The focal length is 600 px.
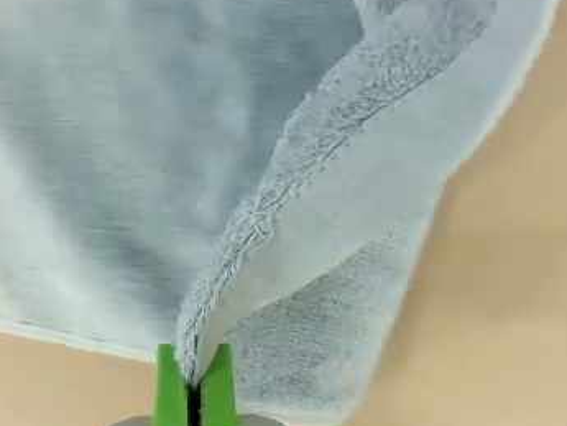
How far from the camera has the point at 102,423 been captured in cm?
23.8

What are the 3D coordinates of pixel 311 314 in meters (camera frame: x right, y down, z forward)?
(0.010, 0.035, 0.203)

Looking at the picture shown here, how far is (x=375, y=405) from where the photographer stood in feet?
0.734

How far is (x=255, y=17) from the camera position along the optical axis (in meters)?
0.175

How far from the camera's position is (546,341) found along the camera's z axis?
0.210 m

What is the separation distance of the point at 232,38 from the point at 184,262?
0.259 feet

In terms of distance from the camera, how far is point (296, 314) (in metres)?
0.202

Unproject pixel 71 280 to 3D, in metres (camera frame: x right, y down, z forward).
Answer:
(-0.079, 0.025, 0.213)

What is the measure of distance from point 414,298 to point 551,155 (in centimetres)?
6.8

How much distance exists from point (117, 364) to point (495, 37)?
18.0 centimetres

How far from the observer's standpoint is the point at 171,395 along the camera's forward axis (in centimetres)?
12.4

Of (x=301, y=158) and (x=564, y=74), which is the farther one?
(x=564, y=74)

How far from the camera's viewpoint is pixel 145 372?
226 mm

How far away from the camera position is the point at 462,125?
0.470 ft

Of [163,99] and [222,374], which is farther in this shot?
[163,99]

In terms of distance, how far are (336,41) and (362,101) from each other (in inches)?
1.88

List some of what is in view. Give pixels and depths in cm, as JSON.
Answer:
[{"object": "towel", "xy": [84, 83], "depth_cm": 18.5}]

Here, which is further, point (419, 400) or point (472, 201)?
point (419, 400)
